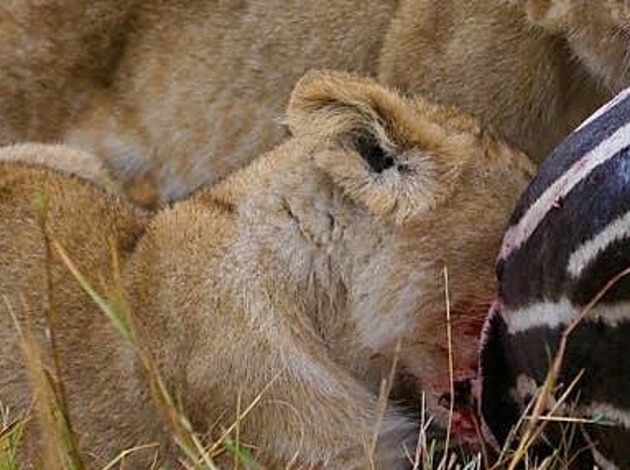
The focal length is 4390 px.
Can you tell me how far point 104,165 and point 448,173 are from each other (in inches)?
120

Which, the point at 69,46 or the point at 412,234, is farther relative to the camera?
the point at 69,46

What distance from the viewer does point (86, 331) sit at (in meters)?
8.65

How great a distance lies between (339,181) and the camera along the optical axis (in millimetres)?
8039

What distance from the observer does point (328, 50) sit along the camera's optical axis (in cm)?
1071

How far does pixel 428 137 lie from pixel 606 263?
3.61 feet

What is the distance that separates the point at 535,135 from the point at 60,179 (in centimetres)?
107

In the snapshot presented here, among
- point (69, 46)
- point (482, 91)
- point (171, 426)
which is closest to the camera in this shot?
point (171, 426)

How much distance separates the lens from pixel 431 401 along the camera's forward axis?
8.16 metres

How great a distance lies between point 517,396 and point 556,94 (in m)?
2.07

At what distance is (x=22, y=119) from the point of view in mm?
11619

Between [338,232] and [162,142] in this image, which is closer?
[338,232]

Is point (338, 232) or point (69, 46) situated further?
point (69, 46)

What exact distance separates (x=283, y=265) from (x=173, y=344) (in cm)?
26

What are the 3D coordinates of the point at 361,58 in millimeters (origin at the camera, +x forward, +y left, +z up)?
(10537, -111, 425)

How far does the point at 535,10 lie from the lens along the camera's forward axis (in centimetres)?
948

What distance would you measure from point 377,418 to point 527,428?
61 centimetres

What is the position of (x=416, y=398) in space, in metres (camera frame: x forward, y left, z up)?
(8.32, -0.19, -0.31)

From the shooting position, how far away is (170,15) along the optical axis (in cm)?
1133

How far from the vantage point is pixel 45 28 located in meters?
11.5

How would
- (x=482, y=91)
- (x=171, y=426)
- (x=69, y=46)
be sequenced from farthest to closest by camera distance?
(x=69, y=46), (x=482, y=91), (x=171, y=426)

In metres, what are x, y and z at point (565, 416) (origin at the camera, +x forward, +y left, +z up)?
(7.30, -0.42, -0.30)

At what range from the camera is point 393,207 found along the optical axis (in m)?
8.04
